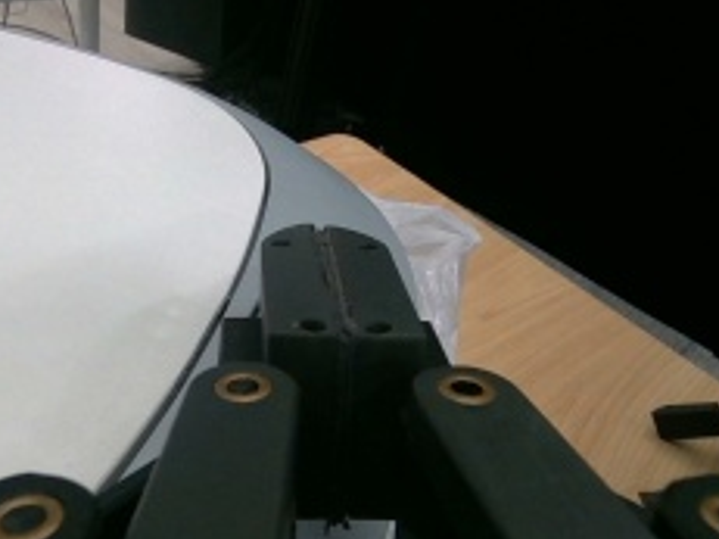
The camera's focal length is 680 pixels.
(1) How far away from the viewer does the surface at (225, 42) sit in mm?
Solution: 1800
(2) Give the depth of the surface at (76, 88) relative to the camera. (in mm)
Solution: 160
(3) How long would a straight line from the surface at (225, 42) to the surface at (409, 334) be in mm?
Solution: 1857
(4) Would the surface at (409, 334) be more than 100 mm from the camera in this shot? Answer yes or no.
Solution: no
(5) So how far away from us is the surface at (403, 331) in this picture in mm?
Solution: 87
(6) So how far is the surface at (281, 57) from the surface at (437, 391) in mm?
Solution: 1731
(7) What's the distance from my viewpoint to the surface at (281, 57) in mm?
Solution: 1708
